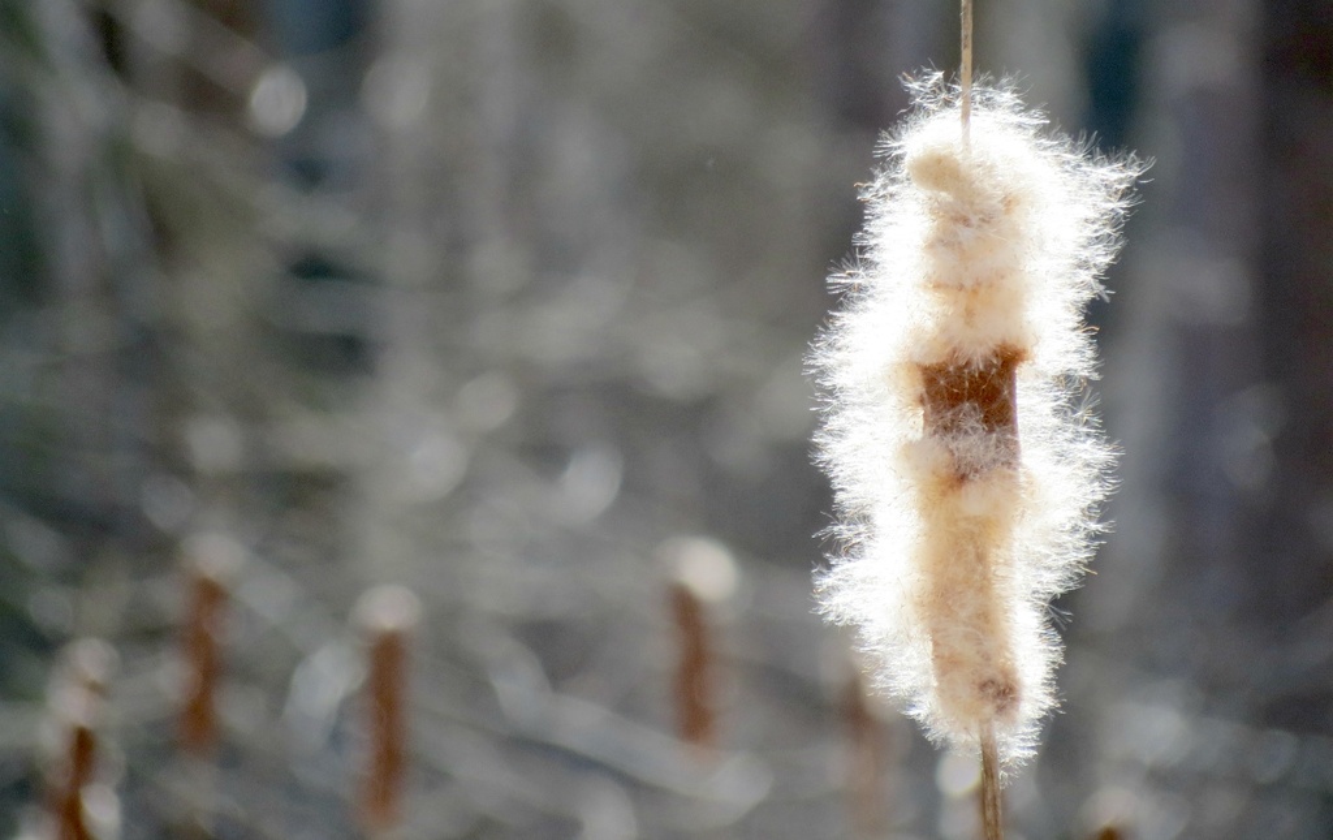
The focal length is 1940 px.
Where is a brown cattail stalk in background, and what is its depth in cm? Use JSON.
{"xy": [695, 629], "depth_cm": 137.8}
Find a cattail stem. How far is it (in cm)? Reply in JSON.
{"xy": [202, 663], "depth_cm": 136.9}
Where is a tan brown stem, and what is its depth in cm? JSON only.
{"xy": [385, 731], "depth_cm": 127.3}
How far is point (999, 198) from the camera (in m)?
0.84
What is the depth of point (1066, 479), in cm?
88.1
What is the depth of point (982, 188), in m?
0.84
